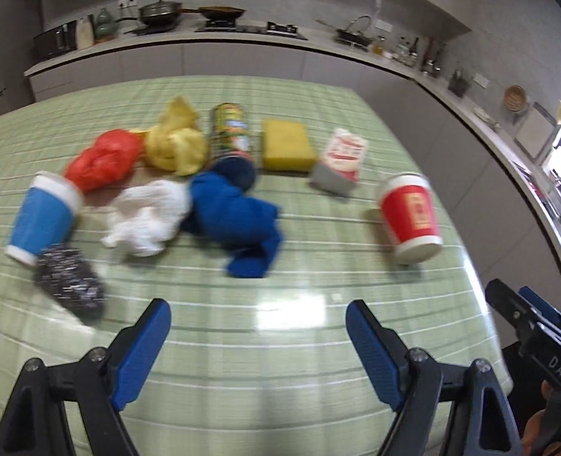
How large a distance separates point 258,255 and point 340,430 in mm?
162

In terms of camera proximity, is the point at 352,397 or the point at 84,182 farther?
the point at 84,182

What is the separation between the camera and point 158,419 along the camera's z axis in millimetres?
123

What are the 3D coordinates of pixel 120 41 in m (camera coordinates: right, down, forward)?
(-1.020, -1.274, 1.086)

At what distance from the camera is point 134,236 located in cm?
17.9

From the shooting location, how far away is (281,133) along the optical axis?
31.6 centimetres

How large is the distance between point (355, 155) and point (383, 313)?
19.1cm

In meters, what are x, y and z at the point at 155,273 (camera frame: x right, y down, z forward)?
(-0.106, 0.038, 0.193)

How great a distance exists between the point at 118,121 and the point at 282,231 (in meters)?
0.33

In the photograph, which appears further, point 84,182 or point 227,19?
point 227,19

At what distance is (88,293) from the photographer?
0.465 feet

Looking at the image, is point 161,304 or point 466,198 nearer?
point 161,304

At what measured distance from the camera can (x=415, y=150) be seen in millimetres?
1606

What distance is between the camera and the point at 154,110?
1.178 feet

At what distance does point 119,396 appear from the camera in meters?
0.05

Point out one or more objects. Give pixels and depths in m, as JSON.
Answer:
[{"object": "blue cup", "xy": [41, 218], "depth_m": 0.144}, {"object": "red-and-white carton", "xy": [341, 159], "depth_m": 0.293}, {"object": "red paper cup", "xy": [412, 218], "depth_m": 0.219}, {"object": "green checked table", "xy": [263, 388], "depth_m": 0.155}, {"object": "snack can", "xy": [231, 135], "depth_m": 0.251}, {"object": "yellow sponge", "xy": [287, 145], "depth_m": 0.299}]

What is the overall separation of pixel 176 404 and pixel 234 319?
81 millimetres

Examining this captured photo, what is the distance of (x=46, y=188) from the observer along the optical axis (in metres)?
0.15
